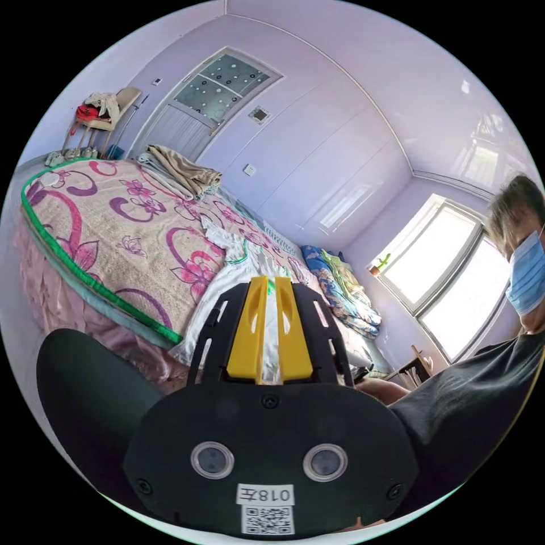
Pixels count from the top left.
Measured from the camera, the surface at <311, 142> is 1.77 meters away.
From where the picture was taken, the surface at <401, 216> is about 2.20 meters away.
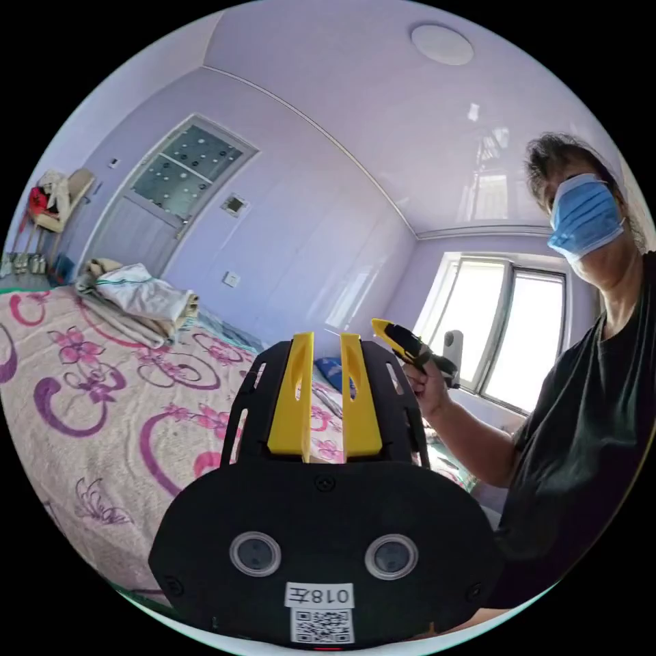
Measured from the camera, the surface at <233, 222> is 1.70 meters away.
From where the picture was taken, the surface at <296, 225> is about 2.06 meters away.
